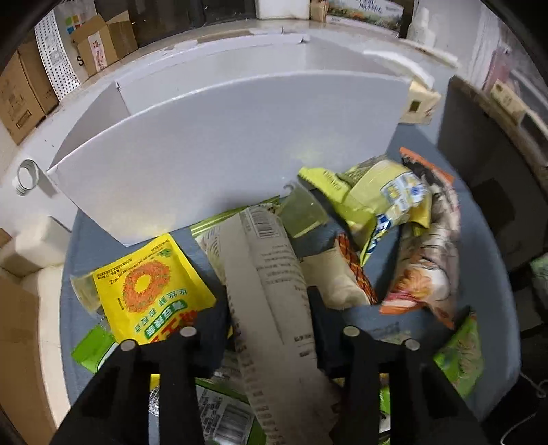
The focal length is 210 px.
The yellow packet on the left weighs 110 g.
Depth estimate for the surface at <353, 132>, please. 0.140 m
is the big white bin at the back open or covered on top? open
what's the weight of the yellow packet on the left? 110 g
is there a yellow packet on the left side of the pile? Yes, there's a yellow packet on the left.
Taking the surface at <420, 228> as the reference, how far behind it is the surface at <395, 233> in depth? 0.037 m
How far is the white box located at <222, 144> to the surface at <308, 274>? 0.105 m
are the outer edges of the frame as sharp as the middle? no, blurrier
